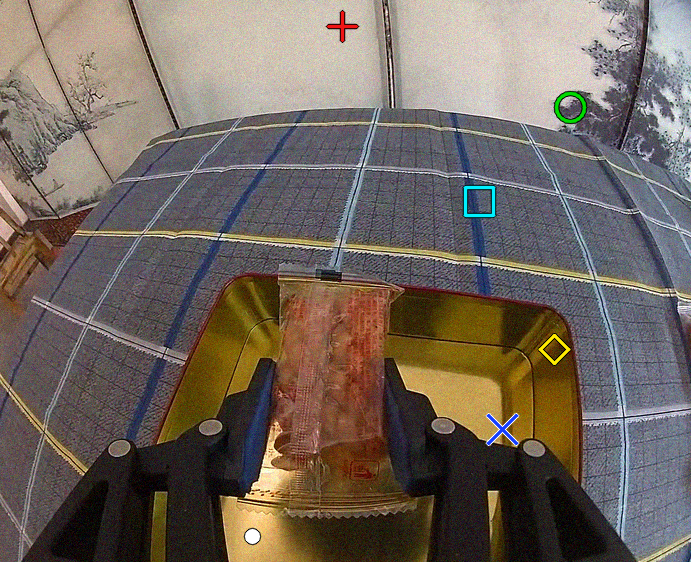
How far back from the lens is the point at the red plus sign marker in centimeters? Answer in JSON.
{"result_cm": 41.0}
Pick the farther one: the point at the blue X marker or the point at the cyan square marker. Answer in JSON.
{"result": "point at the cyan square marker"}
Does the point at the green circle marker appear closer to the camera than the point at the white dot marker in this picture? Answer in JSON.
{"result": false}
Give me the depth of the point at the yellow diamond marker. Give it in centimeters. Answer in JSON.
{"result_cm": 13.0}
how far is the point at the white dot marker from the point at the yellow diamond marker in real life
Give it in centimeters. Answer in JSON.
{"result_cm": 18.1}
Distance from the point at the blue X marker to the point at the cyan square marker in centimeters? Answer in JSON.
{"result_cm": 18.8}
